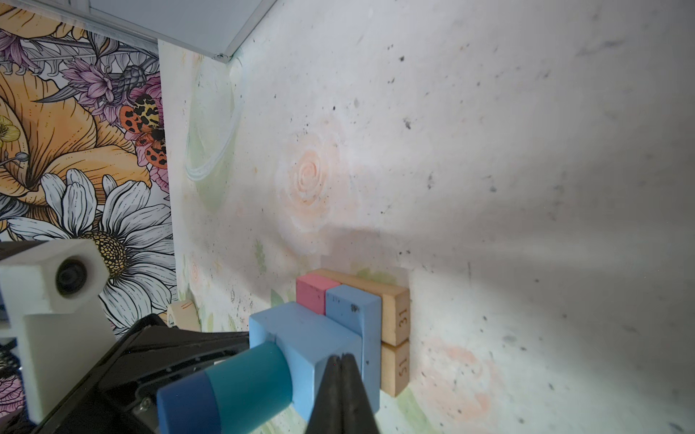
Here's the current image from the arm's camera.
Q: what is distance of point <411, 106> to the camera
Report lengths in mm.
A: About 122 mm
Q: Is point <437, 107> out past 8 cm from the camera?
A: Yes
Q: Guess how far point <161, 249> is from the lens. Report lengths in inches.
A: About 23.5 in
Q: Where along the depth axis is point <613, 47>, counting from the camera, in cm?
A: About 7.4 cm
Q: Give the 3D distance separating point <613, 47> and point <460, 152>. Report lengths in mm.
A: About 49 mm
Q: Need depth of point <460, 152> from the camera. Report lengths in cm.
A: About 10.7 cm
